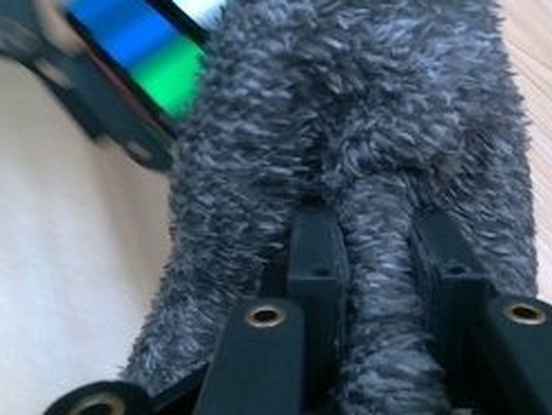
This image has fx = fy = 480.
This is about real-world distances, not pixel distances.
1. how far is it the spot at (12, 167) to the spot at (233, 67)
Around 18.1 centimeters, point to point.
2. Along the viewing direction, how far away is the spot at (528, 327)?
Roughly 6.4 centimeters.
3. For my depth test, please say which of the spot at (12, 167) and the spot at (233, 67) is the farther object.
The farther one is the spot at (12, 167).
